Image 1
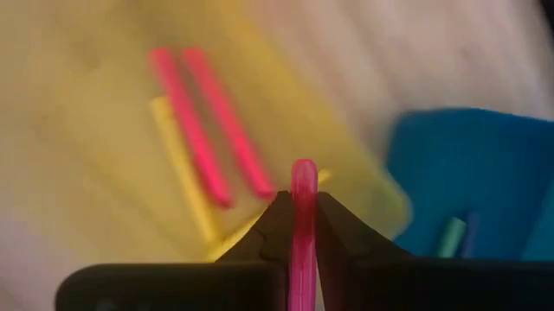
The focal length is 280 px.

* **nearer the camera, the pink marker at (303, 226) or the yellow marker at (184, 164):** the pink marker
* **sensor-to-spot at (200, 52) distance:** 8.5 inches
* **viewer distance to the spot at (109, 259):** 10.0 inches
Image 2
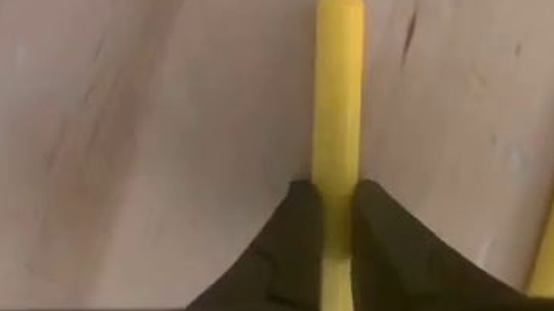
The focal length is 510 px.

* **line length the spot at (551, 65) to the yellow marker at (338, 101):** 1.9 inches
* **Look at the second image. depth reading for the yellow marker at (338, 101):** 4.0 inches
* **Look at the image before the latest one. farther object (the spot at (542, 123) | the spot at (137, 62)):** the spot at (542, 123)
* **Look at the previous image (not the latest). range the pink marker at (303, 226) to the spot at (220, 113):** 6.0 inches
